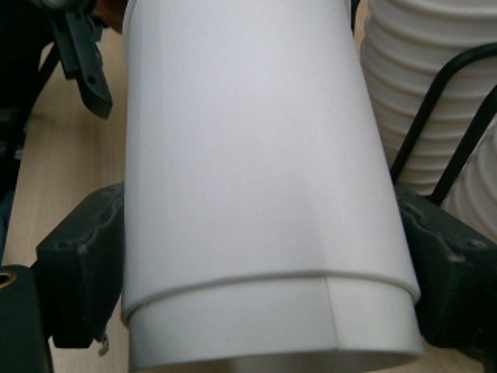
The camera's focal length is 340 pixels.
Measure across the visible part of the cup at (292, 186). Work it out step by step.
Actual span ≈ 6.2 cm
Edge pixels: (125, 186), (392, 186)
Apparent span = 392 − 125 = 267 px
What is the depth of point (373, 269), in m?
0.062
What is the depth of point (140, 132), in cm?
8.1
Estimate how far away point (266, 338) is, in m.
0.055
